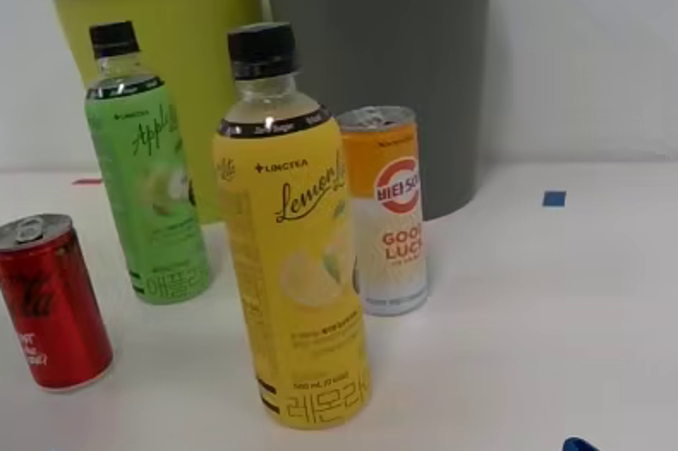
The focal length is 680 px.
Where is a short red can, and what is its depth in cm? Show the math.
Location: (50, 299)
Endpoints: (23, 218), (79, 385)
Apparent size = √((79 − 23)² + (385 − 218)²) = 176 px
Real size ≈ 11.2 cm
Distance from the camera = focal length × real size ÷ apparent size = 680 × 11.2 ÷ 176 = 43.3 cm
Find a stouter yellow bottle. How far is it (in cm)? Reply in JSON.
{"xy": [294, 237], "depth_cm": 31.6}
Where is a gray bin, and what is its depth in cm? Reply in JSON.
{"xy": [395, 55], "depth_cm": 53.2}
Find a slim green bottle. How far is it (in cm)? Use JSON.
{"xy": [145, 167], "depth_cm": 47.6}
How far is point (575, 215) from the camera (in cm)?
57.9
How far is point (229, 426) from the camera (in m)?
0.382
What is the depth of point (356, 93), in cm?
55.2
